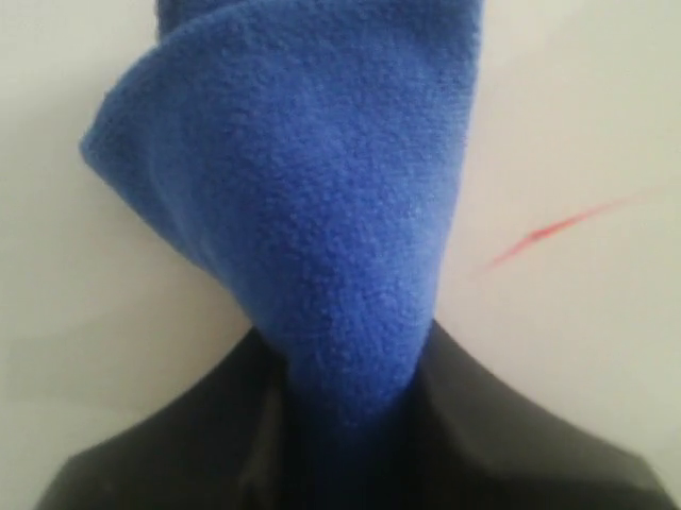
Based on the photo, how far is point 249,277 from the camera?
3.54 inches

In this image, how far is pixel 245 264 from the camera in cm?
8.9

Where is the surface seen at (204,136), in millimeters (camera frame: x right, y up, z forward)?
(-22, 15, 85)

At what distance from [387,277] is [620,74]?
0.128 meters

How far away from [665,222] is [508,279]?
0.188ft

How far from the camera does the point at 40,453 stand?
14.5 cm

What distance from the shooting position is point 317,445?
9.3 centimetres

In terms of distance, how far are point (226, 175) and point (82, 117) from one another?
0.261 ft

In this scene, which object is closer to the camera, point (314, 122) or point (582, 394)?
point (314, 122)

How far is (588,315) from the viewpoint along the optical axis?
17.2 cm

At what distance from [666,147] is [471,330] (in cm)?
8.8

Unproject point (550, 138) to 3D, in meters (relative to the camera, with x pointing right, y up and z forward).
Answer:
(0.067, 0.029, 0.167)

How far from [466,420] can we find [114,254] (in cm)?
11.2

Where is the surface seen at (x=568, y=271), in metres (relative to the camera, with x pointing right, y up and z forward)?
(0.074, -0.013, 0.170)

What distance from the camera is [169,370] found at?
0.492 feet

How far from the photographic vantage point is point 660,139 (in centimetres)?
17.2

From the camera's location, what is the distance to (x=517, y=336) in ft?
0.551

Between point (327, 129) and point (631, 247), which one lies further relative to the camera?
point (631, 247)

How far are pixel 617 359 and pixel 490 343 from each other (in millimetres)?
45

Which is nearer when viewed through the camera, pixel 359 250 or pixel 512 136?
pixel 359 250

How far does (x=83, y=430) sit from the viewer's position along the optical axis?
0.146 m
